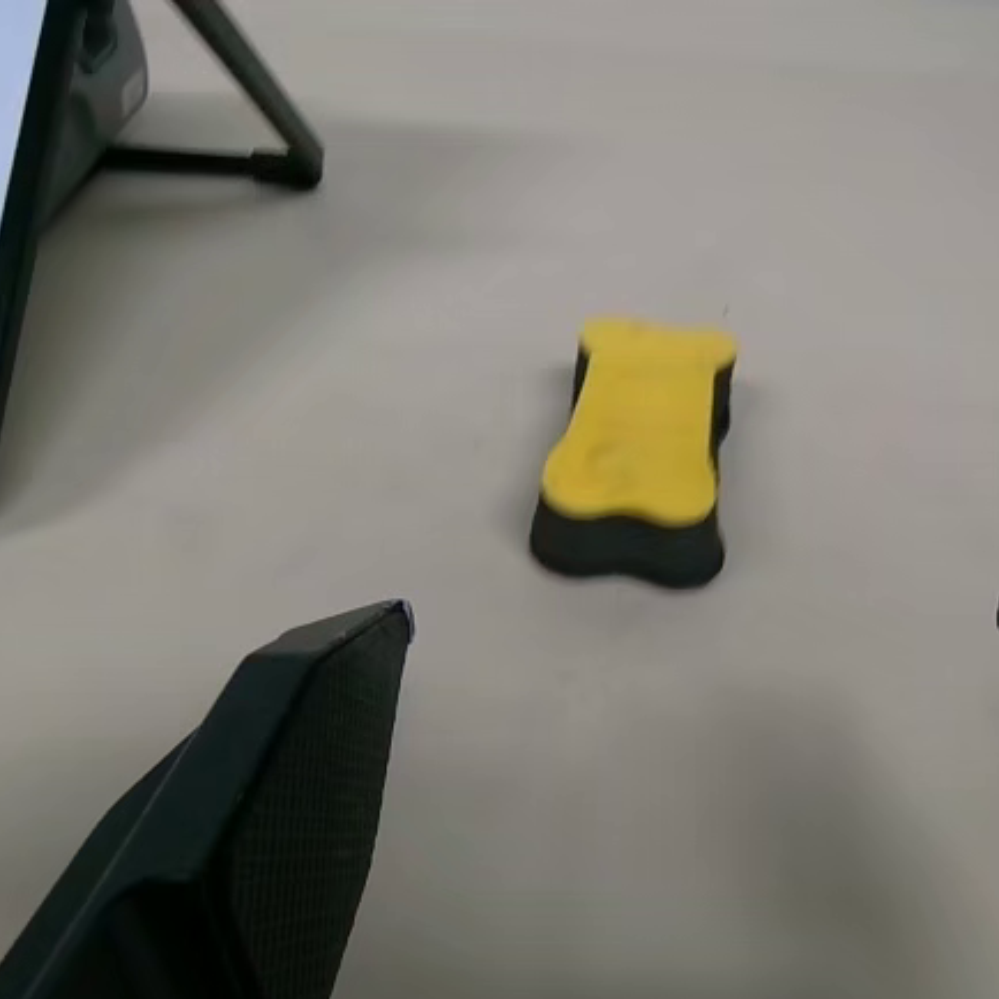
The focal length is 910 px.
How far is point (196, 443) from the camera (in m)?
0.191
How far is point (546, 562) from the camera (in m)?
0.170
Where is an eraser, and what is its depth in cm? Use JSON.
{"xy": [636, 450], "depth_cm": 17.3}
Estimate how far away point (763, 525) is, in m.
0.180
